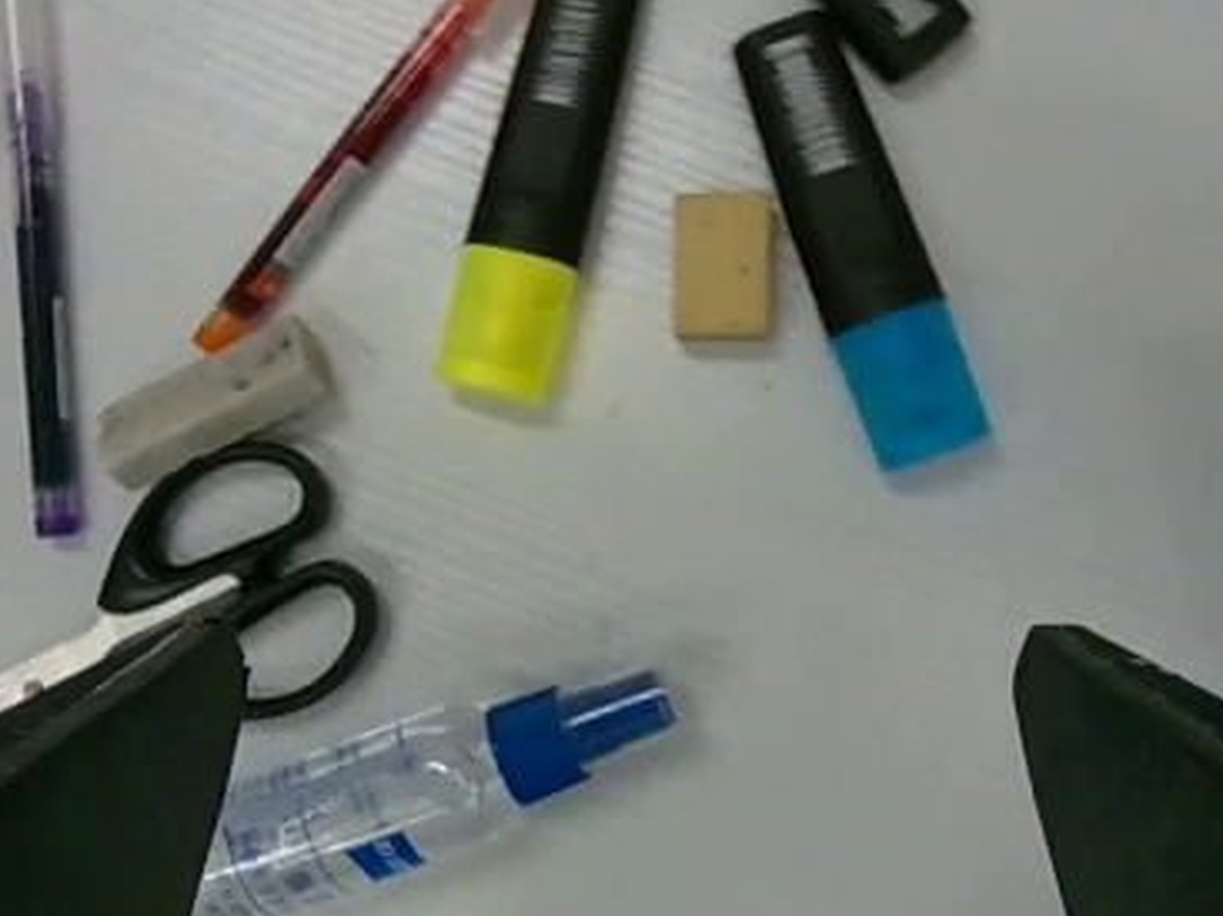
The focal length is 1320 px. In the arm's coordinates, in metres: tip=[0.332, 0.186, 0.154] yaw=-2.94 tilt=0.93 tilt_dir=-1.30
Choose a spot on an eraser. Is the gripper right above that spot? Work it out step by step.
Eraser: at (265, 379)
Going straight down, the gripper lands at: (697, 607)
Gap right in the picture ≈ -0.095 m
Gap up in the picture ≈ 0.052 m
Picture right, in the arm's axes = (cos(yaw), sin(yaw)) = (cos(-2.94), sin(-2.94)) = (-0.980, -0.200)
Picture up, in the arm's axes = (-sin(yaw), cos(yaw)) = (0.200, -0.980)
Move = gap right × picture right + gap up × picture up = -0.095 × (-0.980, -0.200) + 0.052 × (0.200, -0.980) = (0.104, -0.032) m
Goal = tip + move = (0.332, 0.186) + (0.104, -0.032) = (0.436, 0.154) m
Length of the move = √(0.104² + (-0.032)²) = 0.109 m
Lined up (within 0.02 m)? 0.109 ≥ 0.02, so no
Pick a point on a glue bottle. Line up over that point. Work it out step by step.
Glue bottle: at (436, 787)
Going straight down, the gripper lands at: (697, 607)
Gap right in the picture ≈ -0.053 m
Gap up in the picture ≈ -0.037 m
Picture right, in the arm's axes = (cos(yaw), sin(yaw)) = (cos(-2.94), sin(-2.94)) = (-0.980, -0.200)
Picture up, in the arm's axes = (-sin(yaw), cos(yaw)) = (0.200, -0.980)
Move = gap right × picture right + gap up × picture up = -0.053 × (-0.980, -0.200) + (-0.037) × (0.200, -0.980) = (0.045, 0.047) m
Goal = tip + move = (0.332, 0.186) + (0.045, 0.047) = (0.377, 0.233) m
Length of the move = √(0.045² + 0.047²) = 0.065 m
Already lined up (within 0.02 m)? 0.065 ≥ 0.02, so no
